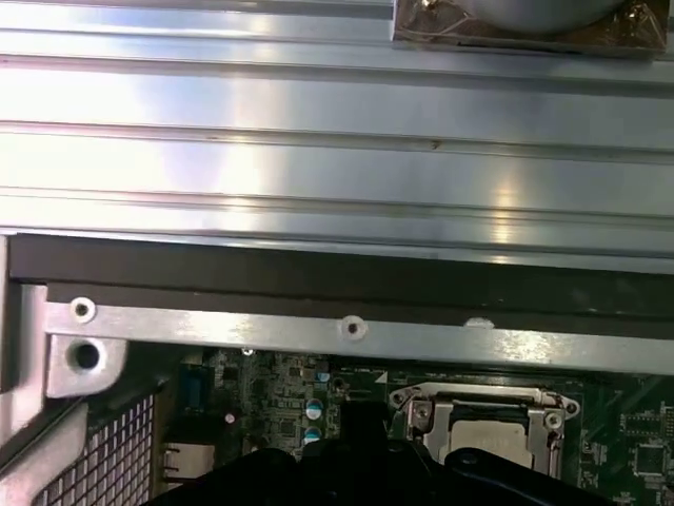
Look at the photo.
Input: Could you figure out which of pixel (547, 155) and pixel (99, 353) is farther away?
A: pixel (99, 353) B: pixel (547, 155)
Output: B: pixel (547, 155)
Input: Could you estimate how far pixel (37, 72) is from the camera?
A: 0.473 metres B: 0.241 metres C: 0.063 metres D: 0.123 metres
Output: B: 0.241 metres
Input: Estimate how far pixel (541, 172) lies from pixel (37, 72) in the physical scene.
A: 0.307 metres B: 0.180 metres
Output: A: 0.307 metres
Input: What is the distance between the camera and pixel (541, 172)?
A: 0.255 metres B: 0.180 metres C: 0.361 metres D: 0.511 metres
Output: A: 0.255 metres
Input: Is pixel (203, 222) out past 0.1 metres from the camera?
A: No B: Yes
Output: B: Yes
Input: How far would I have to move to get from pixel (99, 353) to pixel (563, 239) in a straight line?
A: 0.259 metres B: 0.147 metres
Output: A: 0.259 metres
Input: Give me the depth of pixel (569, 377).
A: 0.119 metres B: 0.226 metres
Output: B: 0.226 metres
